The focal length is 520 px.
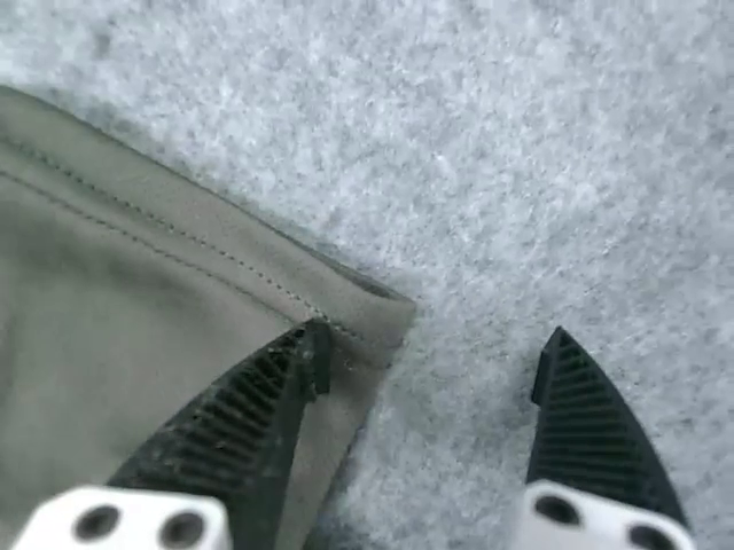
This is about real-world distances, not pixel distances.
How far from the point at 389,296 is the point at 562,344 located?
42mm

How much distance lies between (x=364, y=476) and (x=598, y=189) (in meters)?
0.099

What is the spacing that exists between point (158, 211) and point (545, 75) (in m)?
0.097

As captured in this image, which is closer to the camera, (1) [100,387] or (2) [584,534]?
(2) [584,534]

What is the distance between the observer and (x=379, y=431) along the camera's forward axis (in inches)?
5.68

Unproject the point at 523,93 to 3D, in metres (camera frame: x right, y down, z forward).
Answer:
(0.038, -0.040, 0.121)

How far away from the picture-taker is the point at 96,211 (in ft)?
0.422

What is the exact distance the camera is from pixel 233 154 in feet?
0.413

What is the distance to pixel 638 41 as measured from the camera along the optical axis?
0.385 feet

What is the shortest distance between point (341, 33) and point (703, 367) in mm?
126

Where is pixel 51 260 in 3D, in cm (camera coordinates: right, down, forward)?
(-7.7, -0.1, 13.1)

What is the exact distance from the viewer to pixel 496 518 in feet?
0.496

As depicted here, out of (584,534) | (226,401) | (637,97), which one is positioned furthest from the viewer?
(637,97)

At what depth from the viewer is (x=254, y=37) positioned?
119 millimetres

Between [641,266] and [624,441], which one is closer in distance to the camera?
[624,441]

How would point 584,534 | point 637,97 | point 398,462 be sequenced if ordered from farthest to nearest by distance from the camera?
point 398,462
point 637,97
point 584,534

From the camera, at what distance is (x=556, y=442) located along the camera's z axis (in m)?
0.092

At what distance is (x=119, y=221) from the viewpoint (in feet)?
0.423

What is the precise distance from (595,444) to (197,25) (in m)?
0.118

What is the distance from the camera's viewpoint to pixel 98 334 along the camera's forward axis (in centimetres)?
13.6

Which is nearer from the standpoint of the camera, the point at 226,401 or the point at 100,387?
the point at 226,401

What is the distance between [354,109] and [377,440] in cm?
8.9

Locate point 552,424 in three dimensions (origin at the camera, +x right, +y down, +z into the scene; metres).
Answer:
(0.036, 0.029, 0.097)
